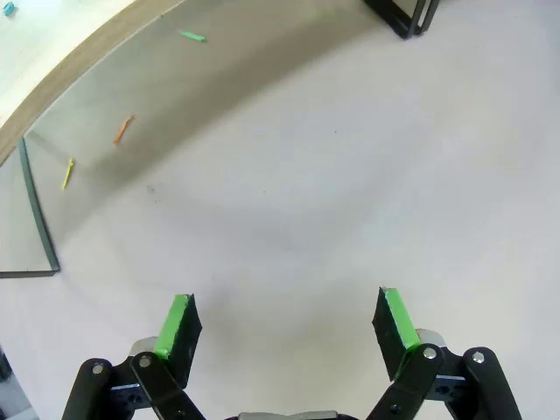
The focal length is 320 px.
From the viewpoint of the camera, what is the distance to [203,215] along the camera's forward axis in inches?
9.57

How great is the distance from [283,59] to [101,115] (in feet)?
0.591

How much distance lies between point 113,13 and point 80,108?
0.227 meters

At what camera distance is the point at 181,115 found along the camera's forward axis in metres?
0.253

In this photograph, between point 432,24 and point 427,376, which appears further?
point 432,24

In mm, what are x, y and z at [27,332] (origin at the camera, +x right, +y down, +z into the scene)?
(-285, 133, 259)

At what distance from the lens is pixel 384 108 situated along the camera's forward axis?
233mm

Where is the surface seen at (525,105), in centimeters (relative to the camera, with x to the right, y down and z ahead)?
(22.4, -10.0, 21.7)

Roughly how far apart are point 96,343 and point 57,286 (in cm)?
7.1

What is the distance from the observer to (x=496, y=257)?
0.696ft

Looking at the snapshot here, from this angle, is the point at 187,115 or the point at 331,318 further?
the point at 187,115

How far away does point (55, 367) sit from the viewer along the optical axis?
25.1 cm

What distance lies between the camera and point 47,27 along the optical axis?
9.9 centimetres

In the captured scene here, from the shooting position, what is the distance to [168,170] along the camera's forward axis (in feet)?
0.819

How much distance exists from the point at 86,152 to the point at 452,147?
0.326 meters

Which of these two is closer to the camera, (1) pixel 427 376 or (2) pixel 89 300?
(1) pixel 427 376

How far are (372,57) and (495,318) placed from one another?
0.239 m

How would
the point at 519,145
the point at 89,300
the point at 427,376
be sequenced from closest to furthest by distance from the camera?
the point at 427,376 < the point at 519,145 < the point at 89,300

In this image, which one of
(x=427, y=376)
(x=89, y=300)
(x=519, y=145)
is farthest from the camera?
(x=89, y=300)

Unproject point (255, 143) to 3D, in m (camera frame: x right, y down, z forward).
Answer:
(-0.020, -0.055, 0.243)

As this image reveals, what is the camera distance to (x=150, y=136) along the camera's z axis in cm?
25.5

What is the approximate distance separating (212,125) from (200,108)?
20 millimetres

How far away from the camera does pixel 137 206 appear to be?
251 mm
